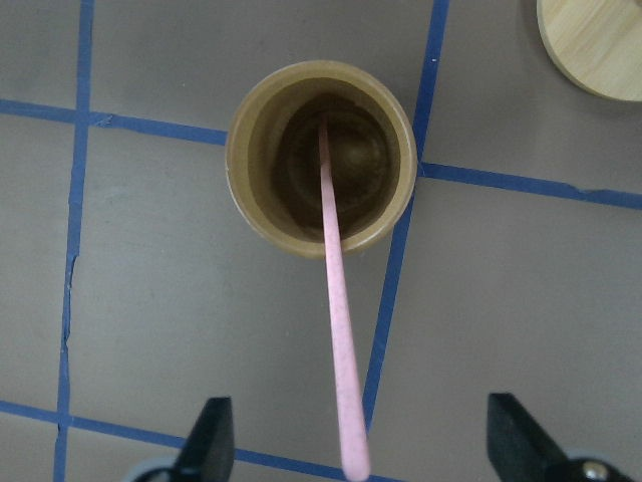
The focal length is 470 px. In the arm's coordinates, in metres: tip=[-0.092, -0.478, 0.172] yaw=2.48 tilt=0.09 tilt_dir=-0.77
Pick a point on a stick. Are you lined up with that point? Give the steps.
Stick: pixel (339, 331)
Going straight down, the gripper lands at: (357, 409)
Gap right in the image ≈ -0.006 m
Gap up in the image ≈ 0.026 m
Image right, in the arm's axes = (cos(yaw), sin(yaw)) = (cos(2.48), sin(2.48)) = (-0.789, 0.614)
Image up, in the arm's axes = (-sin(yaw), cos(yaw)) = (-0.614, -0.789)
Move = gap right · image right + gap up · image up = -0.006 · (-0.789, 0.614) + 0.026 · (-0.614, -0.789) = (-0.011, -0.024) m
Goal = tip + move = (-0.092, -0.478) + (-0.011, -0.024) = (-0.103, -0.502) m
Length of the move = √((-0.011)² + (-0.024)²) = 0.026 m
Lined up (within 0.02 m)? 0.026 ≥ 0.02, so no
